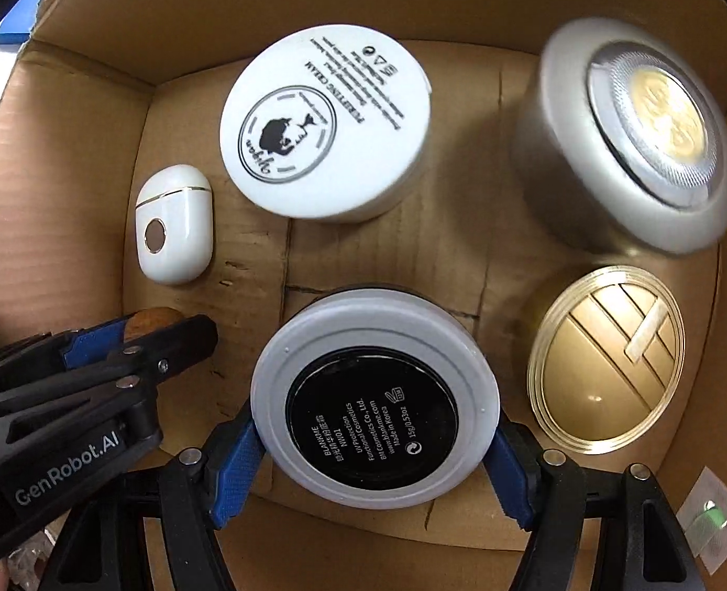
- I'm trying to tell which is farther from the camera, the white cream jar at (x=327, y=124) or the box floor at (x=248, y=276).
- the box floor
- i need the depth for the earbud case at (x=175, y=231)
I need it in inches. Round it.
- 5 in
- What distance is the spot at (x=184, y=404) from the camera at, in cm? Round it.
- 16 cm
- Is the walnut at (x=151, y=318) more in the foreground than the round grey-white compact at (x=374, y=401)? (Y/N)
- N
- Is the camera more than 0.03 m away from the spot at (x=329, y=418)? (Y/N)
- Y
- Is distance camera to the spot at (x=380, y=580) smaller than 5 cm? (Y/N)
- N
